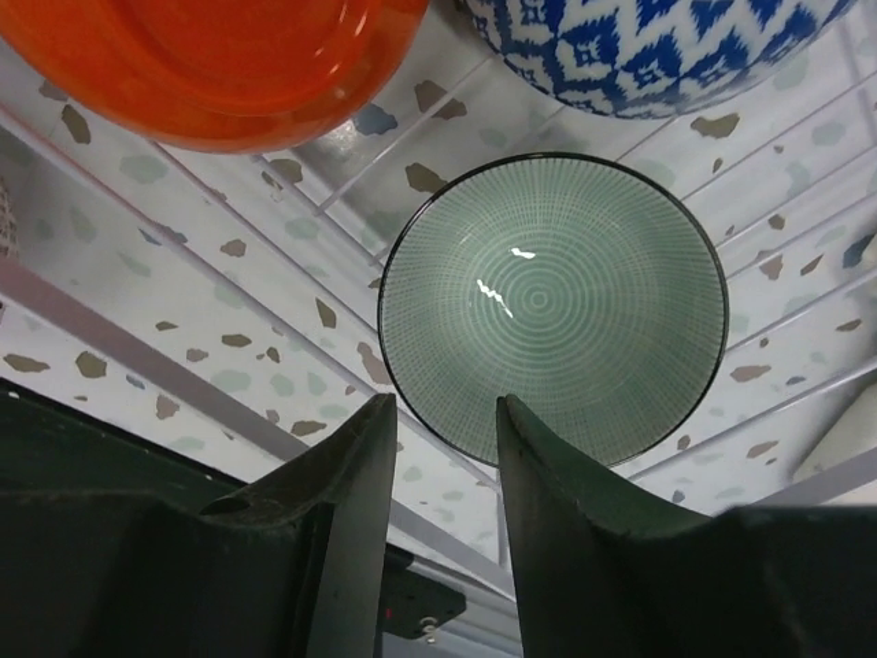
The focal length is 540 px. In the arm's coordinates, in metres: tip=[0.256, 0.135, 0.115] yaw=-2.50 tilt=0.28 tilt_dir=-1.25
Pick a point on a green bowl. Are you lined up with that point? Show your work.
Green bowl: pixel (552, 281)
Going straight down, the gripper lands at: (431, 294)
Offset right in the picture ~ 0.047 m
Offset up in the picture ~ -0.003 m
Picture right, in the arm's axes = (cos(yaw), sin(yaw)) = (cos(-2.50), sin(-2.50)) = (-0.801, -0.598)
Picture up, in the arm's axes = (-sin(yaw), cos(yaw)) = (0.598, -0.801)
Move = offset right * picture right + offset up * picture up = 0.047 * (-0.801, -0.598) + (-0.003) * (0.598, -0.801) = (-0.039, -0.026) m
New position = tip + move = (0.256, 0.135) + (-0.039, -0.026) = (0.217, 0.109) m
Distance to move = sqrt((-0.039)**2 + (-0.026)**2) = 0.047 m
Lined up (within 0.02 m)? 0.047 >= 0.02, so no
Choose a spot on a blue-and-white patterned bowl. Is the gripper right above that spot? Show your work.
Blue-and-white patterned bowl: pixel (617, 58)
Going straight down, the gripper lands at: (431, 294)
Offset right in the picture ~ 0.042 m
Offset up in the picture ~ 0.082 m
Picture right, in the arm's axes = (cos(yaw), sin(yaw)) = (cos(-2.50), sin(-2.50)) = (-0.801, -0.598)
Picture up, in the arm's axes = (-sin(yaw), cos(yaw)) = (0.598, -0.801)
Move = offset right * picture right + offset up * picture up = 0.042 * (-0.801, -0.598) + 0.082 * (0.598, -0.801) = (0.015, -0.091) m
New position = tip + move = (0.256, 0.135) + (0.015, -0.091) = (0.271, 0.044) m
Distance to move = sqrt(0.015**2 + (-0.091)**2) = 0.092 m
Lined up (within 0.02 m)? 0.092 >= 0.02, so no
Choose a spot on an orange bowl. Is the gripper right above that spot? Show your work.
Orange bowl: pixel (229, 76)
Going straight down, the gripper lands at: (431, 294)
Offset right in the picture ~ -0.041 m
Offset up in the picture ~ 0.082 m
Picture right, in the arm's axes = (cos(yaw), sin(yaw)) = (cos(-2.50), sin(-2.50)) = (-0.801, -0.598)
Picture up, in the arm's axes = (-sin(yaw), cos(yaw)) = (0.598, -0.801)
Move = offset right * picture right + offset up * picture up = -0.041 * (-0.801, -0.598) + 0.082 * (0.598, -0.801) = (0.082, -0.041) m
New position = tip + move = (0.256, 0.135) + (0.082, -0.041) = (0.338, 0.094) m
Distance to move = sqrt(0.082**2 + (-0.041)**2) = 0.092 m
Lined up (within 0.02 m)? 0.092 >= 0.02, so no
